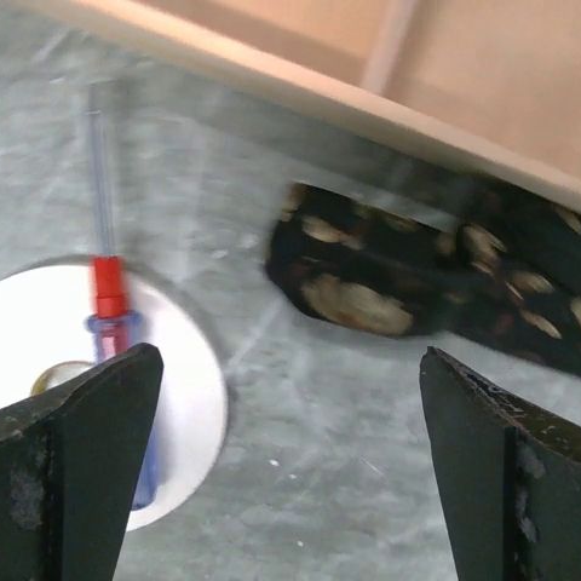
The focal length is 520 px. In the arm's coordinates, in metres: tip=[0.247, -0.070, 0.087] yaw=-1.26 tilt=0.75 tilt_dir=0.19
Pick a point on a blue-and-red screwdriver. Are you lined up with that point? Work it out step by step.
Blue-and-red screwdriver: pixel (113, 323)
Going straight down, the gripper lands at: (275, 308)
Offset right in the picture ≈ -0.064 m
Offset up in the picture ≈ -0.002 m
Picture right, in the arm's axes = (cos(yaw), sin(yaw)) = (cos(-1.26), sin(-1.26)) = (0.306, -0.952)
Picture up, in the arm's axes = (-sin(yaw), cos(yaw)) = (0.952, 0.306)
Move = offset right * picture right + offset up * picture up = -0.064 * (0.306, -0.952) + (-0.002) * (0.952, 0.306) = (-0.021, 0.060) m
Target = tip + move = (0.247, -0.070) + (-0.021, 0.060) = (0.226, -0.010) m
Distance to move = sqrt((-0.021)^2 + 0.060^2) = 0.064 m
Lined up (within 0.02 m)? 0.064 >= 0.02, so no
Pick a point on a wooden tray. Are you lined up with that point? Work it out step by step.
Wooden tray: pixel (554, 93)
Going straight down, the gripper lands at: (275, 308)
Offset right in the picture ≈ 0.114 m
Offset up in the picture ≈ 0.091 m
Picture right, in the arm's axes = (cos(yaw), sin(yaw)) = (cos(-1.26), sin(-1.26)) = (0.306, -0.952)
Picture up, in the arm's axes = (-sin(yaw), cos(yaw)) = (0.952, 0.306)
Move = offset right * picture right + offset up * picture up = 0.114 * (0.306, -0.952) + 0.091 * (0.952, 0.306) = (0.122, -0.081) m
Target = tip + move = (0.247, -0.070) + (0.122, -0.081) = (0.369, -0.151) m
Distance to move = sqrt(0.122^2 + (-0.081)^2) = 0.146 m
Lined up (within 0.02 m)? 0.146 >= 0.02, so no
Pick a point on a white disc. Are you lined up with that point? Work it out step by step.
White disc: pixel (17, 332)
Going straight down, the gripper lands at: (275, 308)
Offset right in the picture ≈ -0.104 m
Offset up in the picture ≈ -0.007 m
Picture right, in the arm's axes = (cos(yaw), sin(yaw)) = (cos(-1.26), sin(-1.26)) = (0.306, -0.952)
Picture up, in the arm's axes = (-sin(yaw), cos(yaw)) = (0.952, 0.306)
Move = offset right * picture right + offset up * picture up = -0.104 * (0.306, -0.952) + (-0.007) * (0.952, 0.306) = (-0.038, 0.097) m
Target = tip + move = (0.247, -0.070) + (-0.038, 0.097) = (0.209, 0.027) m
Distance to move = sqrt((-0.038)^2 + 0.097^2) = 0.104 m
Lined up (within 0.02 m)? 0.104 >= 0.02, so no
